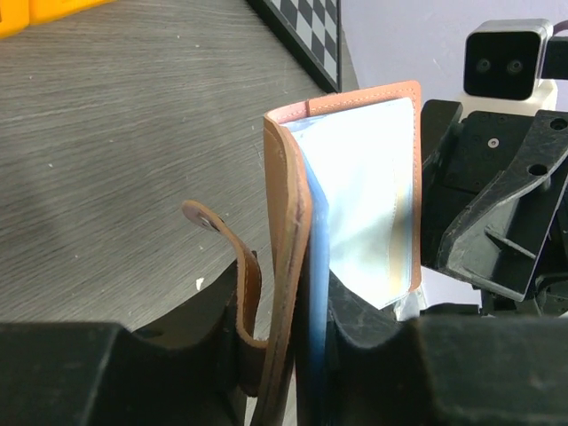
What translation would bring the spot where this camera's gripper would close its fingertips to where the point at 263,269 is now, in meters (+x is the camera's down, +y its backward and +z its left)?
(0.035, -0.214, 0.017)

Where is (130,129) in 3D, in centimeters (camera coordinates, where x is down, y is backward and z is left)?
(-5.8, -26.2, 10.6)

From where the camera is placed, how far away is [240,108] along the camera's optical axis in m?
0.38

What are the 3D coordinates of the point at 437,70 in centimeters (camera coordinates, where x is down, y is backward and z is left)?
(-24.1, -64.4, -25.9)

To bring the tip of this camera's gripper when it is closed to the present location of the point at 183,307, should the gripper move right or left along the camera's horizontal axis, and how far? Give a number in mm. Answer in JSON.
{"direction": "left", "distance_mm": 21}

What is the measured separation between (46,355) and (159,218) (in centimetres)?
24.9

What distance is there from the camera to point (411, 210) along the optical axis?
0.18 metres

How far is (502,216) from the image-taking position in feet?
0.59

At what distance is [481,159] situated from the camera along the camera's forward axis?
210 mm

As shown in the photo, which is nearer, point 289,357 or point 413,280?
point 289,357

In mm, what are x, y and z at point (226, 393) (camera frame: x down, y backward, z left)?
(34, -72, 11)

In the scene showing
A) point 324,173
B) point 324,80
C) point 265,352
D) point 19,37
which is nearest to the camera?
point 265,352

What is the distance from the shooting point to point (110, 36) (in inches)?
10.26

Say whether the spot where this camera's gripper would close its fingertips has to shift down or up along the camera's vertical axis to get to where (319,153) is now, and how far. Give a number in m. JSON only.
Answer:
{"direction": "up", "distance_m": 0.041}

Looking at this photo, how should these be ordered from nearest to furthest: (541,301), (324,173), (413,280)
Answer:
(324,173) → (413,280) → (541,301)

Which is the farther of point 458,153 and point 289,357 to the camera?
point 458,153

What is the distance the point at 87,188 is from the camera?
0.754ft

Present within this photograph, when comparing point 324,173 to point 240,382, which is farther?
point 324,173

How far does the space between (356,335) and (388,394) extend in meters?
0.03

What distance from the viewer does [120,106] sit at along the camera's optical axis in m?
0.26

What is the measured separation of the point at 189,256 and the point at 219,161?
0.303 ft

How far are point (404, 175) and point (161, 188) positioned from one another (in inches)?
7.05

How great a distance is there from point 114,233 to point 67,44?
4.69 inches

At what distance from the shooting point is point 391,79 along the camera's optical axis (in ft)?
2.23

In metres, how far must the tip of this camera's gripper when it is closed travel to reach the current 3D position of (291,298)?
0.06

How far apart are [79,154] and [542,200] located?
0.26 meters

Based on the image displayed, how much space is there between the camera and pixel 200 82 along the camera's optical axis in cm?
33.1
